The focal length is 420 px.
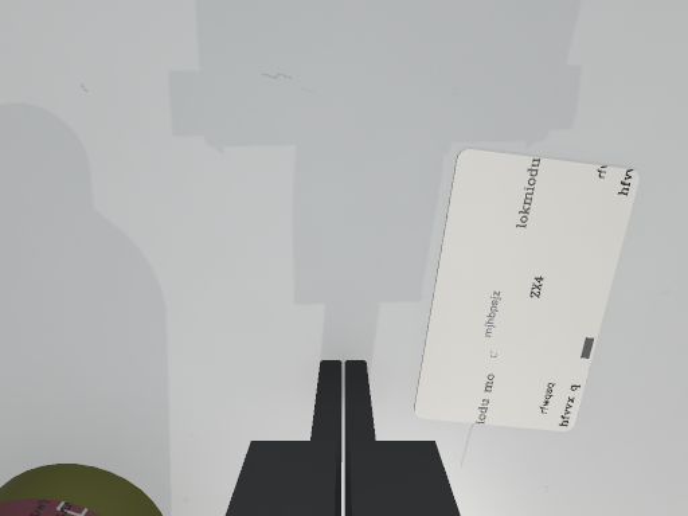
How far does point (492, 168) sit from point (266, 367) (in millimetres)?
91

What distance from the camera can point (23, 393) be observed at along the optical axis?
13.2cm

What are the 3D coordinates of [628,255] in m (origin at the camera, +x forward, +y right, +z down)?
(0.127, 0.087, -0.001)

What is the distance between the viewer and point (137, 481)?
140mm

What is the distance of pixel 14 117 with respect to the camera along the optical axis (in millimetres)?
115

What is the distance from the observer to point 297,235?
124 mm

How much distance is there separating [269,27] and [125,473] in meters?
0.146

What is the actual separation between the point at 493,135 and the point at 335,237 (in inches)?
2.12

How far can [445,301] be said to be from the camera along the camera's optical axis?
12.8 cm

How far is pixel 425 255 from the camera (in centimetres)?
12.6

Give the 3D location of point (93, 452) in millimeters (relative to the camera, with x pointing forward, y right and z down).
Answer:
(137, -82, 64)

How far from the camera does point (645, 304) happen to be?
0.131m

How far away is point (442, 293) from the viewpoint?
0.128m

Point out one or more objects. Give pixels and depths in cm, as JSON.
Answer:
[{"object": "card", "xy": [522, 288], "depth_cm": 12.8}]

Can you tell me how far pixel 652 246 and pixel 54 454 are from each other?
0.201 meters
